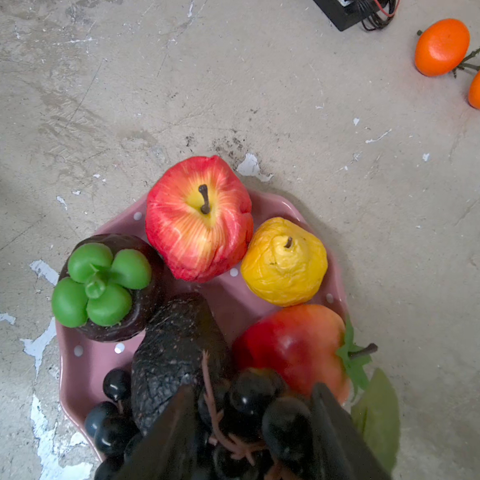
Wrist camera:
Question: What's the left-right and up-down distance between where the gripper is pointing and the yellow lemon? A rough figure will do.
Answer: 0.02m right, 0.01m up

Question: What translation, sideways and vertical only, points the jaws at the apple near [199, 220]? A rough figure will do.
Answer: 0.03m left, 0.03m up

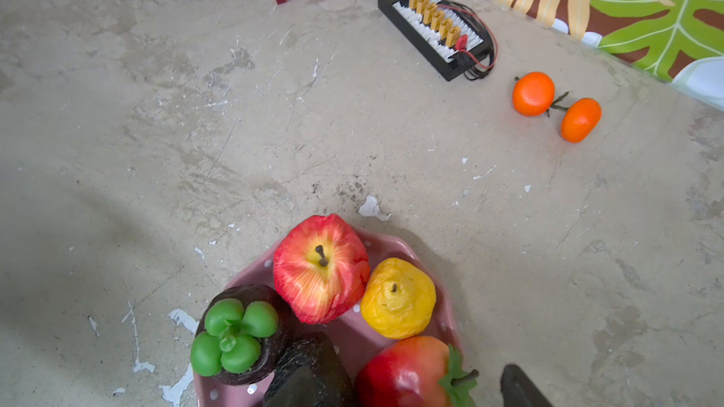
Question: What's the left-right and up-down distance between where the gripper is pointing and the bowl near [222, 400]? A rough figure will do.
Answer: 0.14m left, 0.12m down

